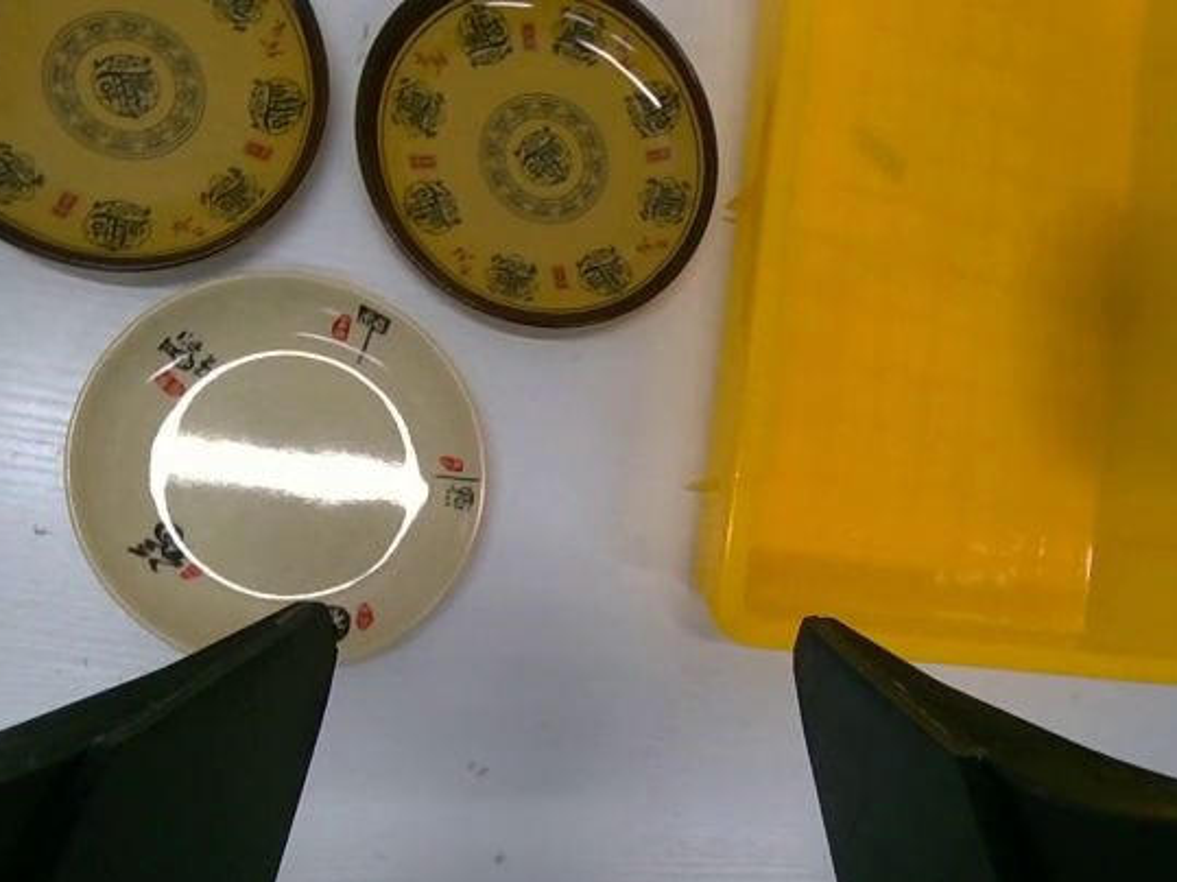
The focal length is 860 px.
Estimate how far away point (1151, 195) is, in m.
0.428
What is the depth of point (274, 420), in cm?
33.6
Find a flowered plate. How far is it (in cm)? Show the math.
Pixel: (276, 437)
Edge pixels: (69, 451), (483, 478)
Apparent size = √((483 - 69)² + (478 - 451)²) = 415 px
Physical size ≈ 15.1 cm
Depth = focal length × physical size / apparent size = 860 × 15.1 / 415 = 31.3 cm
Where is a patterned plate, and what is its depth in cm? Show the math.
Pixel: (538, 132)
Edge pixels: (361, 163), (717, 163)
Apparent size = 717 - 361 = 356 px
Physical size ≈ 14.9 cm
Depth = focal length × physical size / apparent size = 860 × 14.9 / 356 = 36.0 cm
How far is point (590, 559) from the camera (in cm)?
37.1
